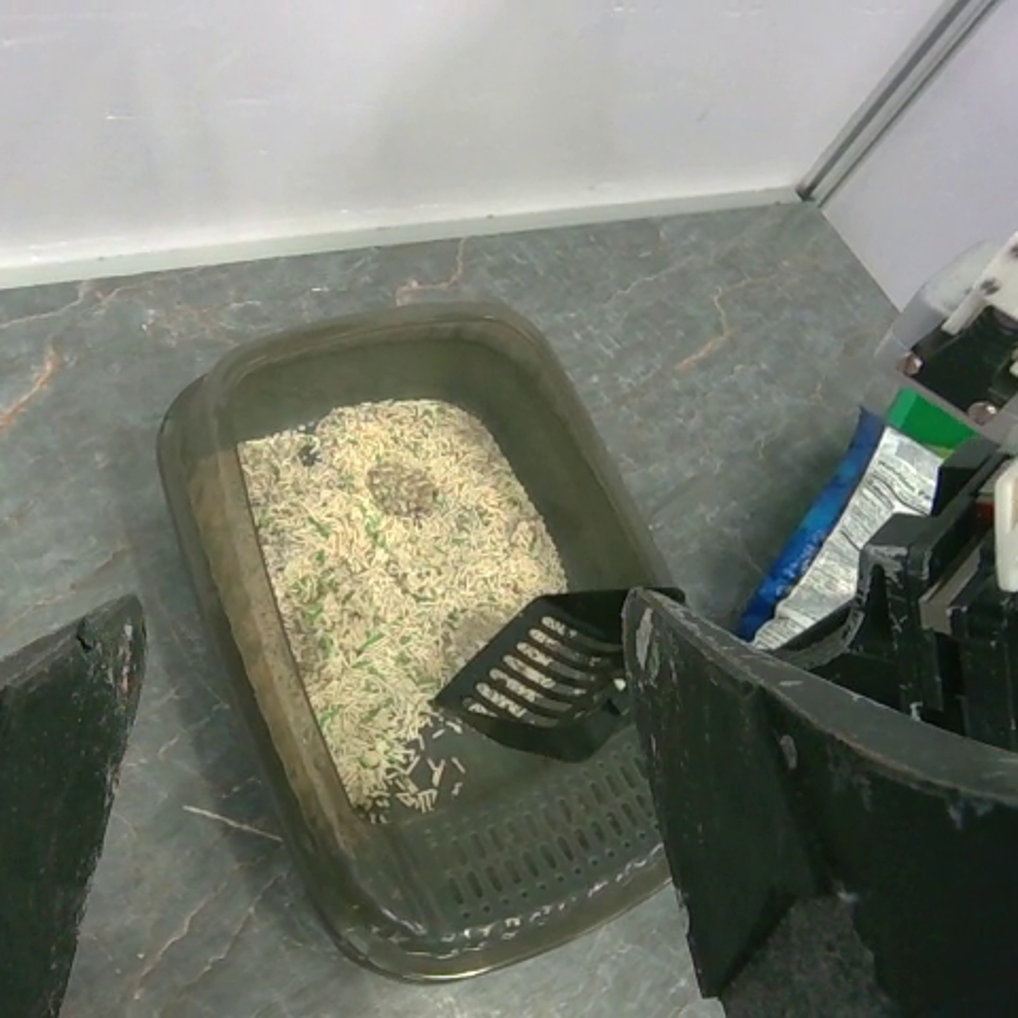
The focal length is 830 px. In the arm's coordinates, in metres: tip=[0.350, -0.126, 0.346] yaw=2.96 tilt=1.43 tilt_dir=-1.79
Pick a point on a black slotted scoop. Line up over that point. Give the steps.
Black slotted scoop: pixel (539, 690)
Going straight down, the gripper lands at: (255, 884)
Offset right in the picture ≈ 0.135 m
Offset up in the picture ≈ 0.086 m
Picture right, in the arm's axes = (cos(yaw), sin(yaw)) = (cos(2.96), sin(2.96)) = (-0.984, 0.181)
Picture up, in the arm's axes = (-sin(yaw), cos(yaw)) = (-0.181, -0.984)
Move = offset right × picture right + offset up × picture up = 0.135 × (-0.984, 0.181) + 0.086 × (-0.181, -0.984) = (-0.148, -0.060) m
New position = tip + move = (0.350, -0.126) + (-0.148, -0.060) = (0.202, -0.186) m
Distance to move = √((-0.148)² + (-0.060)²) = 0.160 m
Already lined up (within 0.02 m)? 0.160 ≥ 0.02, so no
